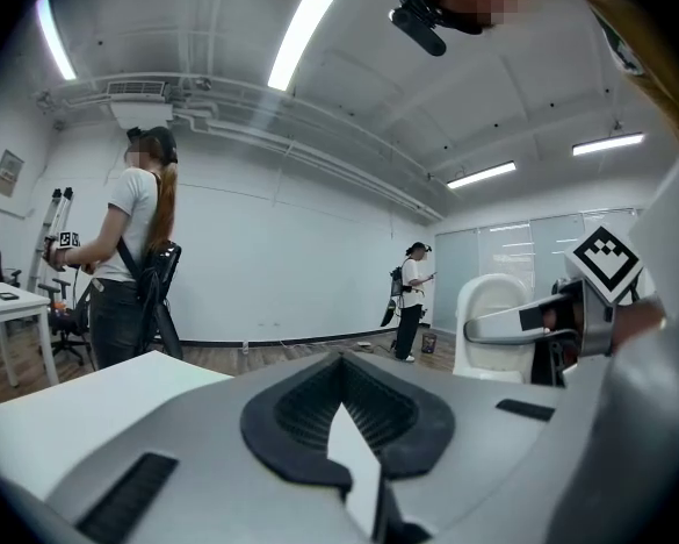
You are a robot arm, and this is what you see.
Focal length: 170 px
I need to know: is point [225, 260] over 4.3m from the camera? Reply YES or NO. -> NO
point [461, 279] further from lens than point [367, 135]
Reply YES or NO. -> YES
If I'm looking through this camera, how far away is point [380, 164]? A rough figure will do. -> roughly 3.2m
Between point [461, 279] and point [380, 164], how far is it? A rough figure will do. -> roughly 3.0m
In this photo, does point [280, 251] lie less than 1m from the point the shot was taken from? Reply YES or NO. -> NO
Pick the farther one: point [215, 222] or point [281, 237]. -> point [281, 237]
